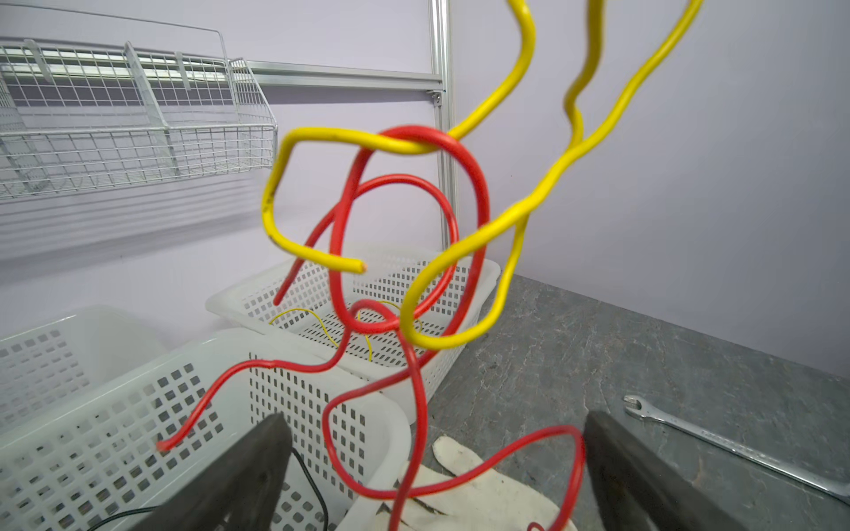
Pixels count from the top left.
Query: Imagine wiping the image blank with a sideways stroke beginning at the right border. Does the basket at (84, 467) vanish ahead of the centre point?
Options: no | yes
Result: no
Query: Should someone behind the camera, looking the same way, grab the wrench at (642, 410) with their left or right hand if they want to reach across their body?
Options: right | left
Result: left
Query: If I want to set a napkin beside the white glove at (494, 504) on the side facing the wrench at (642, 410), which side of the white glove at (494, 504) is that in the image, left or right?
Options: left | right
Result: right
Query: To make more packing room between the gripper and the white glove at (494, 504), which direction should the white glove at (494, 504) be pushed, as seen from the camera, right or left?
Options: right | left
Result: right
